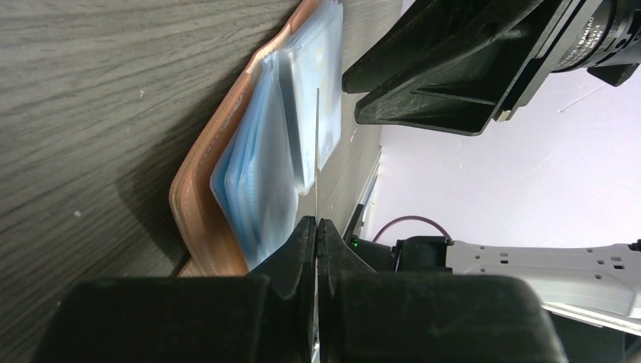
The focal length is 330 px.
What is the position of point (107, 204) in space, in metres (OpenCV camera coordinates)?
(-0.053, 0.005, 0.080)

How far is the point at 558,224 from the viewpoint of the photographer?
0.666 m

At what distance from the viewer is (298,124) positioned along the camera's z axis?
0.527 ft

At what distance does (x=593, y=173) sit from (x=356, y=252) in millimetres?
490

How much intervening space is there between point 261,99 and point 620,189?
75.1 cm

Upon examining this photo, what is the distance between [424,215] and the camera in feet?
2.504

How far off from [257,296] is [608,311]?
0.457m

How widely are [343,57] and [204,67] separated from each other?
17.9 centimetres

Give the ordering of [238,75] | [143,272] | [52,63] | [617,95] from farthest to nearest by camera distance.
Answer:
1. [617,95]
2. [238,75]
3. [143,272]
4. [52,63]

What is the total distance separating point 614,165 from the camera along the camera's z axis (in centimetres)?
58.1

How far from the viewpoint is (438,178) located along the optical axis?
0.708m

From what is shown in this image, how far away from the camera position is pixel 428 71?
172 millimetres

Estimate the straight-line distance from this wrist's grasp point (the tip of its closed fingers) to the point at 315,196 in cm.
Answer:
11.9

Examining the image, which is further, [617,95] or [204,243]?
[617,95]

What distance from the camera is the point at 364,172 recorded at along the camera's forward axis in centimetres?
54.0

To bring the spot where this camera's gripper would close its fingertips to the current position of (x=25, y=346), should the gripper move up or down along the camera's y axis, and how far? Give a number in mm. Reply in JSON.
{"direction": "down", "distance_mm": 17}

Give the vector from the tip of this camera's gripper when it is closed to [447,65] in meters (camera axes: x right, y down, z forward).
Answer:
(0.069, -0.079, 0.020)

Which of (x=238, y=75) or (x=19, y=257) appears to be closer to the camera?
(x=19, y=257)

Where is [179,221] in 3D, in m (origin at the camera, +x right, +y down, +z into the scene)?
(-0.040, 0.011, 0.094)

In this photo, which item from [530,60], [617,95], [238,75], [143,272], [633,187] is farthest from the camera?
[633,187]

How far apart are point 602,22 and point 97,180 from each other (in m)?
0.243

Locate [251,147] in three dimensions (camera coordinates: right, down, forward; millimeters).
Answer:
(-22, -11, 104)

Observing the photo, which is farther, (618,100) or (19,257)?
(618,100)

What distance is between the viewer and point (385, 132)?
2.272 feet

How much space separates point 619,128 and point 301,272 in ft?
2.317

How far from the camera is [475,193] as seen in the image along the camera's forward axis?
2.278 feet

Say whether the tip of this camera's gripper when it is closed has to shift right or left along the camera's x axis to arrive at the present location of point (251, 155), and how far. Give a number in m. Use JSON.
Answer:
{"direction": "left", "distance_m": 0.019}
